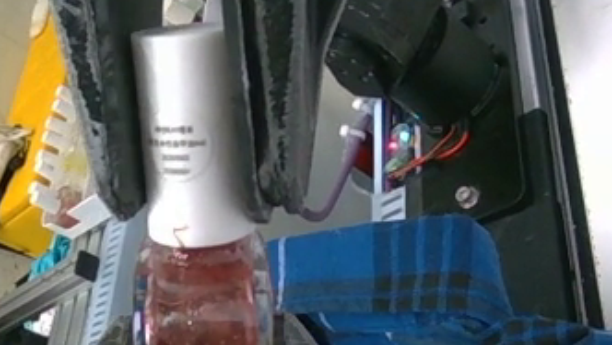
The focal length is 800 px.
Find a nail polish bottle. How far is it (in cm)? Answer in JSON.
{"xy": [205, 296], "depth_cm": 11.1}
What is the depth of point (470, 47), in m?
0.48
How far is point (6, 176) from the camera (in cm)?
258.5
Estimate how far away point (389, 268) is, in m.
0.29
